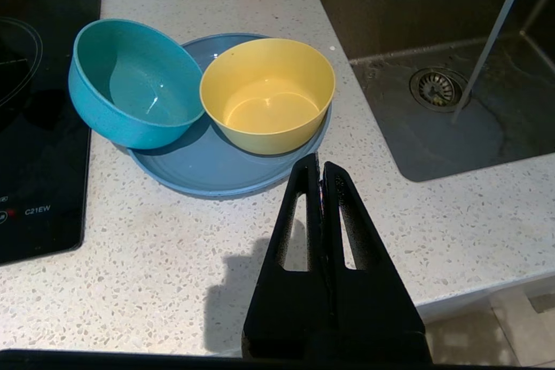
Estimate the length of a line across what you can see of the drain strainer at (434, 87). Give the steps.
True span: about 8.9 cm
Edges: (411, 79), (460, 96)
Span in the image = sqrt((460 - 411)^2 + (96 - 79)^2) = 52 px
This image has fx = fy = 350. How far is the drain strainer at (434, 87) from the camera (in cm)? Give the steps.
Depth = focal length * true span / span in the image = 350 * 8.9 / 52 = 59.9 cm
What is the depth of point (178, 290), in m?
0.273
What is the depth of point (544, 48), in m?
0.625
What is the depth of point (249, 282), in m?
0.275
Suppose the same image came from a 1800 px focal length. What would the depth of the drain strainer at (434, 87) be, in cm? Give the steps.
Depth = focal length * true span / span in the image = 1800 * 8.9 / 52 = 308.1 cm
